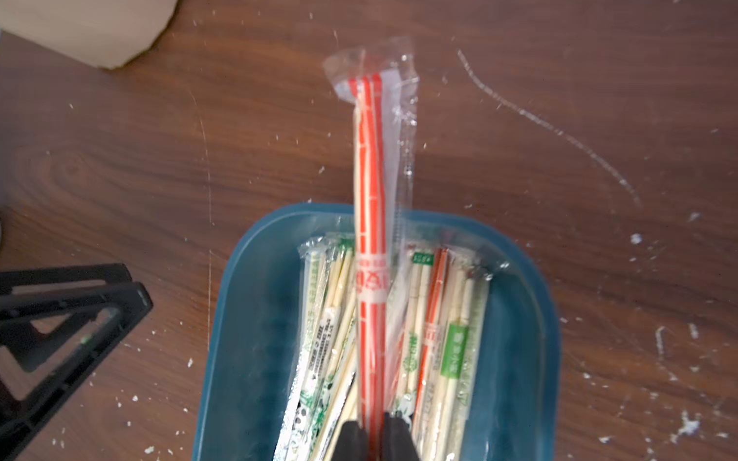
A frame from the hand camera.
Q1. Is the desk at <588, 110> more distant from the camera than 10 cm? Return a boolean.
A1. true

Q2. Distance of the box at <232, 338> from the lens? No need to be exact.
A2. 18 cm

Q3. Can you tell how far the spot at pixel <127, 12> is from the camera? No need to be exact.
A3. 29 cm

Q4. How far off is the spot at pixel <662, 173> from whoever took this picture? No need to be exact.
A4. 20 cm

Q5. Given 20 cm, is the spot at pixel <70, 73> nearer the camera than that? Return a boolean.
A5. false

